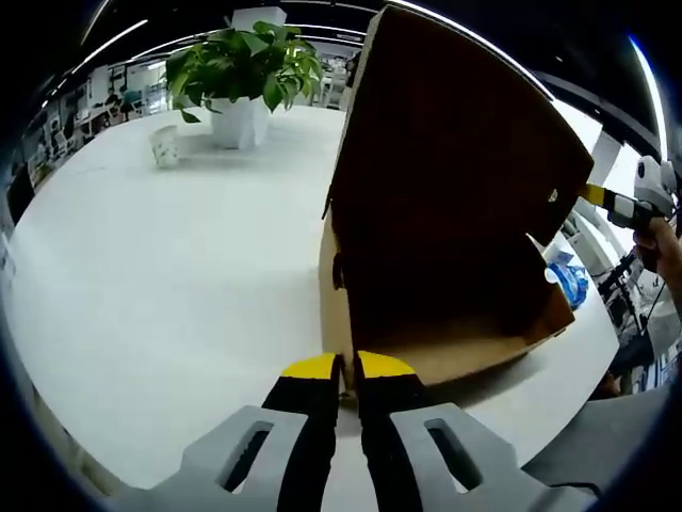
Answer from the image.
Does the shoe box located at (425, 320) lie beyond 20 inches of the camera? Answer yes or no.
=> no
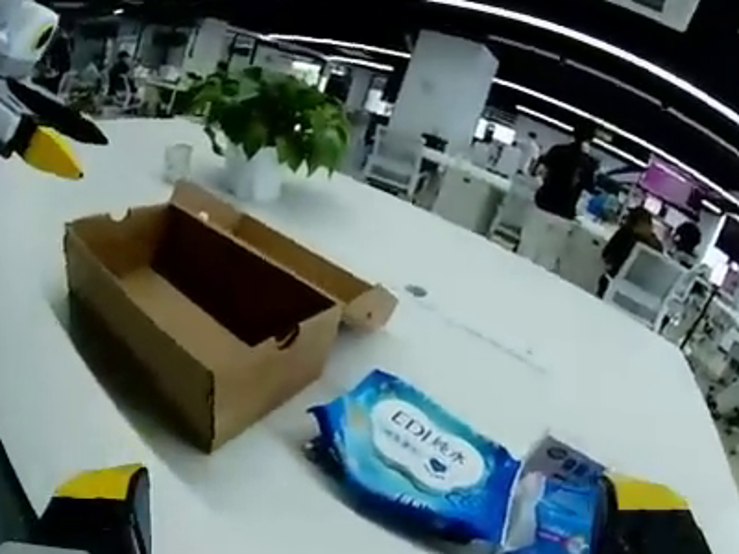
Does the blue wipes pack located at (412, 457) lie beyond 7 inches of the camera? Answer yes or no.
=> yes
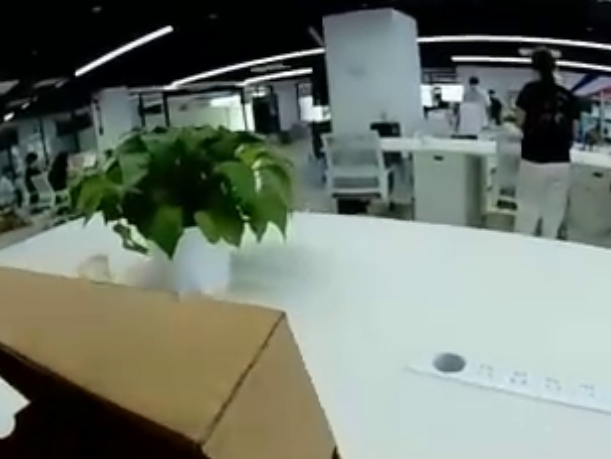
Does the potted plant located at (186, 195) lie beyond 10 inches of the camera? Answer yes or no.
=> yes
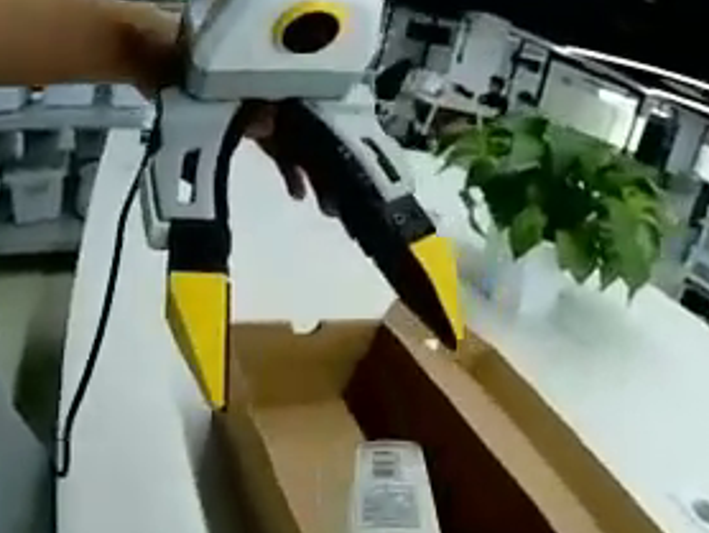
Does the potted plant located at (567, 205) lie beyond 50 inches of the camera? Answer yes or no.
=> no
